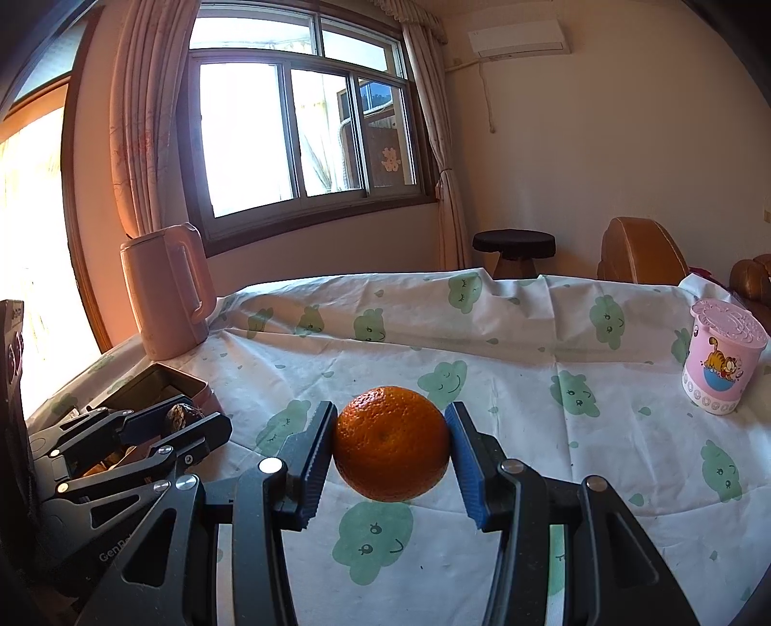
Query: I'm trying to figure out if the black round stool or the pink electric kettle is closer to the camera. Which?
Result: the pink electric kettle
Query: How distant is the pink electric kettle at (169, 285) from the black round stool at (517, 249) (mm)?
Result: 1869 mm
